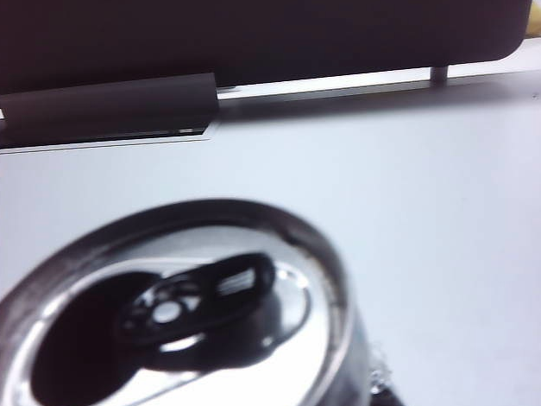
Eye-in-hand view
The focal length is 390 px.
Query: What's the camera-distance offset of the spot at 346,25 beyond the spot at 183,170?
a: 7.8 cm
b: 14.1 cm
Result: a: 7.8 cm
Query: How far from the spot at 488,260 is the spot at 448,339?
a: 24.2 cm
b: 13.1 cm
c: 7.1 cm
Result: c: 7.1 cm
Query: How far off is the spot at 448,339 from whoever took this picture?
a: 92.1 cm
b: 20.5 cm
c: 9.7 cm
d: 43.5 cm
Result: b: 20.5 cm
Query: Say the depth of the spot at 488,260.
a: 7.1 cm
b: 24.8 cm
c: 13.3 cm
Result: b: 24.8 cm
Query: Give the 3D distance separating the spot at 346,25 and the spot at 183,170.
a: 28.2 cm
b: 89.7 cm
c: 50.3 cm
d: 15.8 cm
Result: a: 28.2 cm
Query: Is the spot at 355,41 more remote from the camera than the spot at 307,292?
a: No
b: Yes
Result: b: Yes
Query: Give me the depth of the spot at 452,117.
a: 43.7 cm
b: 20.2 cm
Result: a: 43.7 cm
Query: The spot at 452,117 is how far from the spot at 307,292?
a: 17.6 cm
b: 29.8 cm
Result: b: 29.8 cm
